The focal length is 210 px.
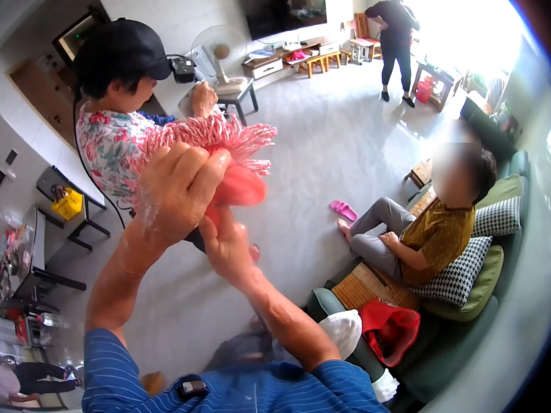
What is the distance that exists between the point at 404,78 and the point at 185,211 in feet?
8.223

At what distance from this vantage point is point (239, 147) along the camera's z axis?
0.790 feet

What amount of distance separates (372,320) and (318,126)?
1.744 meters

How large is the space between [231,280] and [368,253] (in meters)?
0.861

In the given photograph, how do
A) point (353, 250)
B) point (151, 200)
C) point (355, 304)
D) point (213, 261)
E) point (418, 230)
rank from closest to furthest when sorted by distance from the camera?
point (151, 200)
point (213, 261)
point (418, 230)
point (355, 304)
point (353, 250)

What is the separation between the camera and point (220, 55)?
132.1 cm

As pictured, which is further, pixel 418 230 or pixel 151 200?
pixel 418 230

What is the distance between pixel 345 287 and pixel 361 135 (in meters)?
1.455

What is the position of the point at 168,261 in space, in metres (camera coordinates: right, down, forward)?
(-0.745, 0.396, 1.328)

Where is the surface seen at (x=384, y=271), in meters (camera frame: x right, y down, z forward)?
(0.548, 0.315, 0.921)

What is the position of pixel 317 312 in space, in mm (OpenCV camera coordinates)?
(167, 393, 711)

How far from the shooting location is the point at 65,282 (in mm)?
1639

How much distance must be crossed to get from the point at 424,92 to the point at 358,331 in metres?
2.677

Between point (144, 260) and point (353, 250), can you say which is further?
point (353, 250)

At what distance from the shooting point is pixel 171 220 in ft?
0.573

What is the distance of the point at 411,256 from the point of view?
76.6cm

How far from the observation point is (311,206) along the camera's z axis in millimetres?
1544

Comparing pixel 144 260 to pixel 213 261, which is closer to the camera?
pixel 144 260

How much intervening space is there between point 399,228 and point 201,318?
1.371 metres

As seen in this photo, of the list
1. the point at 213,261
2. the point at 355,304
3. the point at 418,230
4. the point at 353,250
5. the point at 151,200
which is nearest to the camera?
the point at 151,200

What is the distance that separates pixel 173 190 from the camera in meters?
0.163

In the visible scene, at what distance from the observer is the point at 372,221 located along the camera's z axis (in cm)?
120.4

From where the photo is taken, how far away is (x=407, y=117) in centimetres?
192.7
